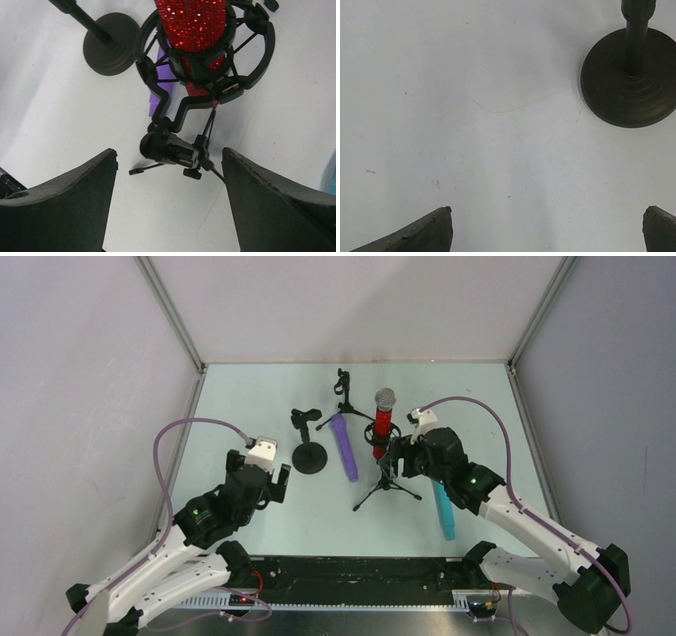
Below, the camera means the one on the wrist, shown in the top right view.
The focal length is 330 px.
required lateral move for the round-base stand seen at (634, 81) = right
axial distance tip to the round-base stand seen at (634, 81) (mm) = 199
